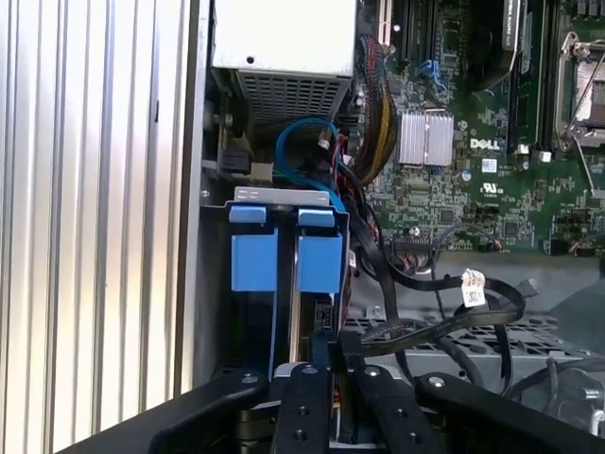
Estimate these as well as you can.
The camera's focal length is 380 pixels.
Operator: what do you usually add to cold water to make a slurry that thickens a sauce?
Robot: cornstarch
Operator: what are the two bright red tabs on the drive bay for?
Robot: the two tabs there are actually blue, not red, and they look like grips for handling the bay or what's in it.
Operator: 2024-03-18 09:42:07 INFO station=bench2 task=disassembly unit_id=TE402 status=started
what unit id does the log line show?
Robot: TE402
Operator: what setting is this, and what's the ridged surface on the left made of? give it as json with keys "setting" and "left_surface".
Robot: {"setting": "inside an open desktop computer case", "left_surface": "ridged silvery metal"}
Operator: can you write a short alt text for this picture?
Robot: a black robot gripper reaches into an open dell computer with a green circuit board, blue tabs and loose black cables.
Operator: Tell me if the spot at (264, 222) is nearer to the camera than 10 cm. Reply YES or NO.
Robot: NO
